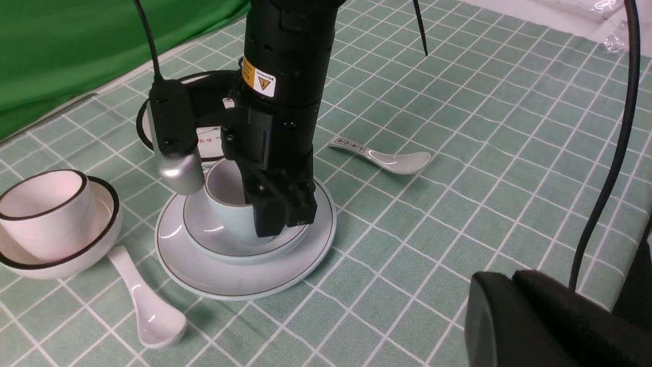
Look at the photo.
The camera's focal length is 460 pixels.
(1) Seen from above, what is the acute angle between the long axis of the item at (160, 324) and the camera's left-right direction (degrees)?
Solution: 45 deg
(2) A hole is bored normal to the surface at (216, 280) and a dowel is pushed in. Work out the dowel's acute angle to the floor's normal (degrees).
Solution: 20 deg
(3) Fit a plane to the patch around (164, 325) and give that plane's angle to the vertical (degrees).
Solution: 70 deg
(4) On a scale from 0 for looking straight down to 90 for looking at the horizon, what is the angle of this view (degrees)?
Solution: 44 deg
